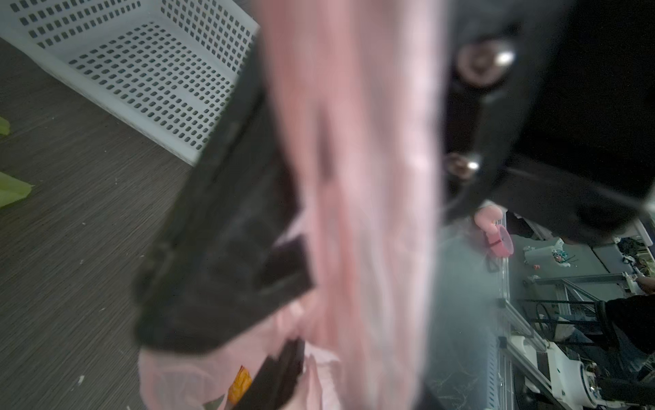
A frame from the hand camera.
* **lens-to-spot at pixel (123, 361) distance:** 10 inches
* **measured distance the spot at pixel (92, 13) to the spot at pixel (510, 395):** 45 inches
* **the spot at pixel (78, 365) observed depth:** 9 inches
* **more remote of the spot at pixel (92, 13) and the spot at pixel (510, 395):** the spot at pixel (510, 395)
* **depth to the spot at pixel (114, 143):** 13 inches
